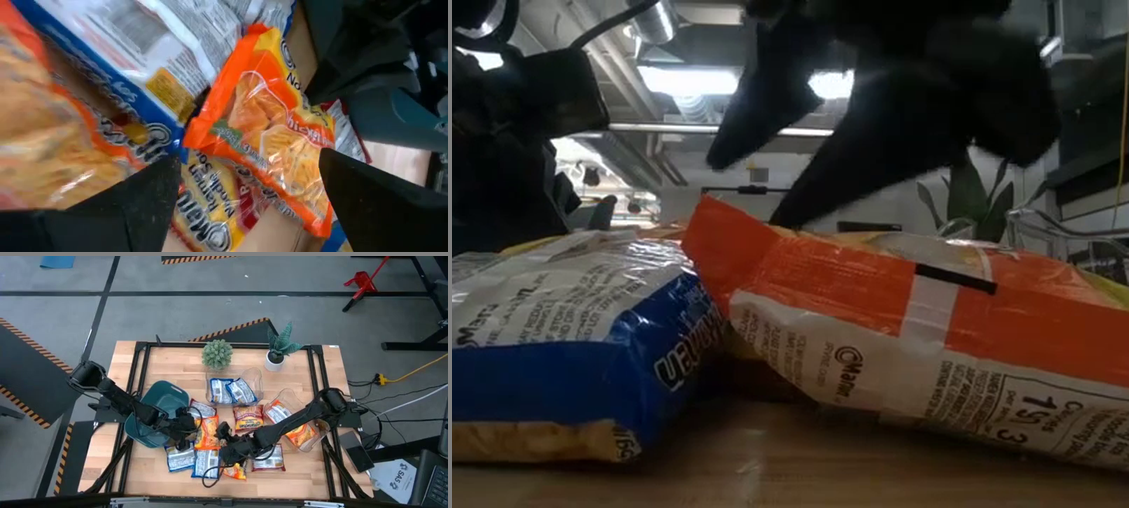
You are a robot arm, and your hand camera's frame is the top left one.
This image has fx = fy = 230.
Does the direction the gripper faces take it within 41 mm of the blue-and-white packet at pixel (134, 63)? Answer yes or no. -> no
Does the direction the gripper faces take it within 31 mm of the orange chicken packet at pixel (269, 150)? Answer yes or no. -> yes
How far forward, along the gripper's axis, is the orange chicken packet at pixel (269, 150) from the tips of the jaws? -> 1.2 in
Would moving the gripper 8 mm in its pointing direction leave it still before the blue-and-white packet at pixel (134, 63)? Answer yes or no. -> yes
